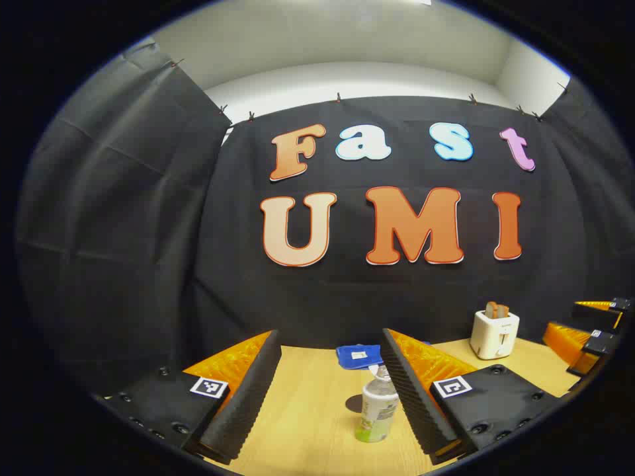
- between the white toaster seen at [494, 334] and point [188, 318] which is further from camera
= point [188, 318]
- distance camera point [186, 329]
(in m) A rough figure will do.
= 0.68
- Give me the depth of point [350, 357]. (in m) A rough figure will do.
= 0.59
- does point [229, 198] sit further than 0.42m away from the lens
(Y/N)
= Y
- Distance between the white toaster seen at [494, 334] and point [350, 357] please
(in m) A rough figure will do.
= 0.48
- Say which is more distant from the camera: point [242, 240] or point [301, 327].
= point [242, 240]
- depth of point [289, 289]
(in m) A rough figure will do.
= 0.75
- What's the straight distance from point [229, 198] over to point [188, 318]? (in m) A rough figure will do.
= 0.64
